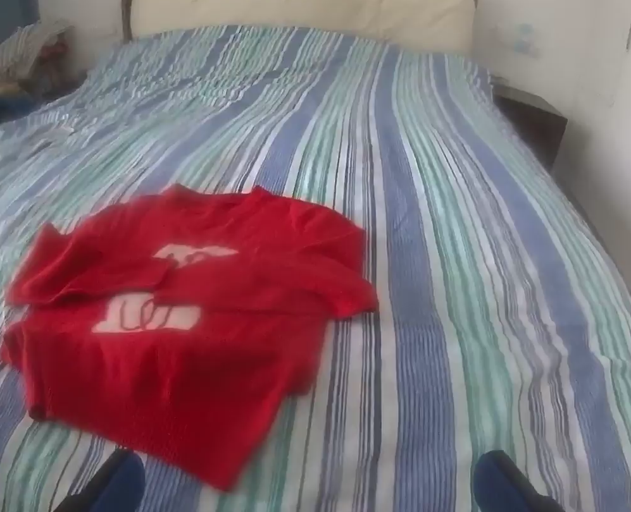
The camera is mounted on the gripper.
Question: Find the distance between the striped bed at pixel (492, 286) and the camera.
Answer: 43.7 centimetres

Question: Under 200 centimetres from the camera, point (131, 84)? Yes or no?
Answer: yes

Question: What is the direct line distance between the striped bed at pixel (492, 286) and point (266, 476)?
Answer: 33.7 centimetres

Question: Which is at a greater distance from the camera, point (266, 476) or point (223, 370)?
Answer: point (223, 370)

